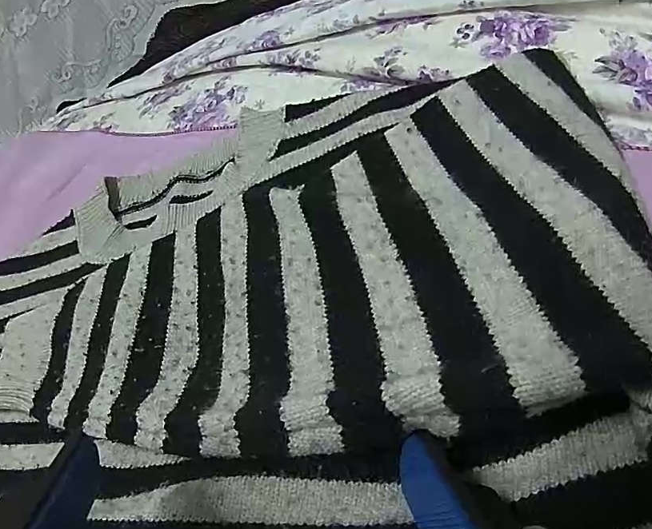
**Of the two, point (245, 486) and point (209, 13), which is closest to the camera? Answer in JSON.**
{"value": "point (245, 486)"}

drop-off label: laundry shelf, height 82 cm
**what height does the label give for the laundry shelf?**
the label gives a height of 82 cm.

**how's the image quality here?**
a bit soft and grainy

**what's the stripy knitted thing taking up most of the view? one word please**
sweater

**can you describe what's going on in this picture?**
a knitted garment with black and light grey stripes is spread out across a surface. behind it there's pink fabric and white cloth with purple flowers, plus some pale patterned material in the top left corner. two dark and blue gripper tips poke in from the bottom edge.

